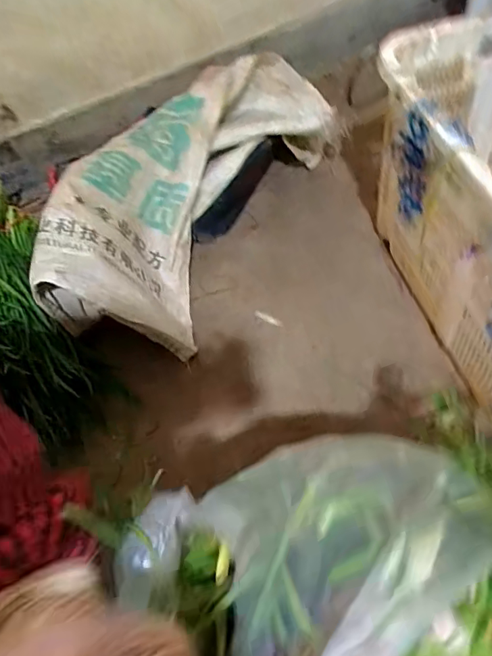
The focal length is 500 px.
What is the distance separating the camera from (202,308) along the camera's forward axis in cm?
94.5

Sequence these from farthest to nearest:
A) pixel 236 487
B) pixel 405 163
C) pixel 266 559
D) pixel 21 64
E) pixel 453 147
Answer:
pixel 21 64 > pixel 405 163 > pixel 453 147 > pixel 236 487 > pixel 266 559

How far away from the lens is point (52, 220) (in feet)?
2.521

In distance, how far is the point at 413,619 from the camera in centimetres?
27.1

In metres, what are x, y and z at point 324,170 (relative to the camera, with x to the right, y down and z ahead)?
(0.164, -0.330, 1.044)

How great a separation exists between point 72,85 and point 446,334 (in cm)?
81.9

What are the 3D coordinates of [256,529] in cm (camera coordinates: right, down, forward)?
(0.7, 13.5, 33.2)

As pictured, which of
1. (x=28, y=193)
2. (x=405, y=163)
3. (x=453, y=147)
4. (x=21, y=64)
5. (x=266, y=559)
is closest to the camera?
(x=266, y=559)

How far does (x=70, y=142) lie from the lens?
3.322 ft

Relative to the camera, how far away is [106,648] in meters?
0.223

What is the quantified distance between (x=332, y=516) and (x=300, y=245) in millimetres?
675

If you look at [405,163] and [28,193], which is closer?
[405,163]

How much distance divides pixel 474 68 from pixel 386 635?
0.843m

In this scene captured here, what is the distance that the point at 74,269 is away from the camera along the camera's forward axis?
0.762 metres

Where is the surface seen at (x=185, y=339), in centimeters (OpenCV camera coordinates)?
(-10.7, 2.1, 88.1)

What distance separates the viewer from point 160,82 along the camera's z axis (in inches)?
39.60

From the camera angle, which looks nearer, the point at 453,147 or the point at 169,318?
the point at 453,147

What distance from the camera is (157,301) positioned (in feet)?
2.870

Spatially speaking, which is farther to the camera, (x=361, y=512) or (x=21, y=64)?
(x=21, y=64)

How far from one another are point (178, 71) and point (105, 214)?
1.190ft

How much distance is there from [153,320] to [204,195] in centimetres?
26.1

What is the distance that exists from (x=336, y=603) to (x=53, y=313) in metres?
0.672

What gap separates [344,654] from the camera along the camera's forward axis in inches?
9.72
